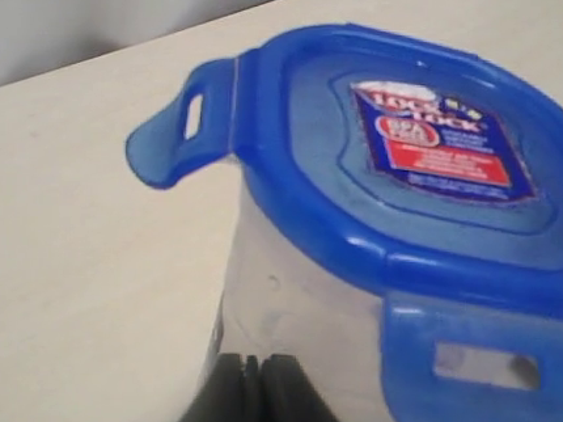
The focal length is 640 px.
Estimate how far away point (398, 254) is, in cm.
10.9
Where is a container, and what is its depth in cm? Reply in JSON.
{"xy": [435, 223], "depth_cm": 11.6}
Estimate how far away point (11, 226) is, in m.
0.319
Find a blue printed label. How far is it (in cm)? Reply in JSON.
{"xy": [441, 146], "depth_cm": 13.3}
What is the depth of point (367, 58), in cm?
15.0
